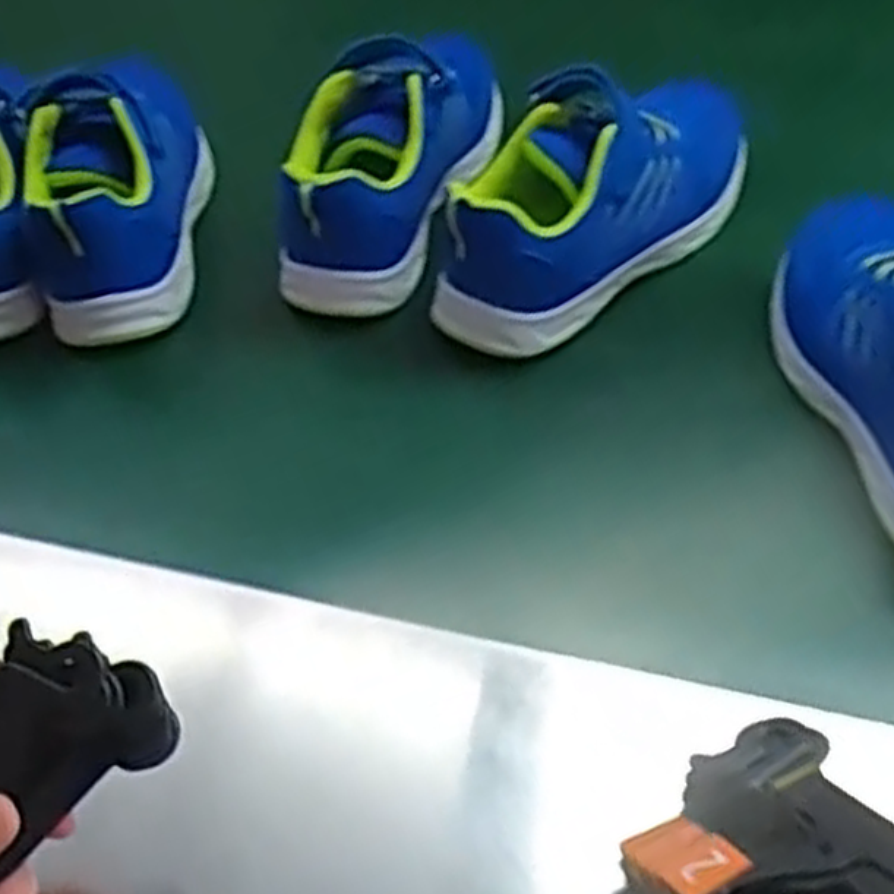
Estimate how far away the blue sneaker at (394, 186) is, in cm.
64.4
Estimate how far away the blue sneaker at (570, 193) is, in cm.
60.8
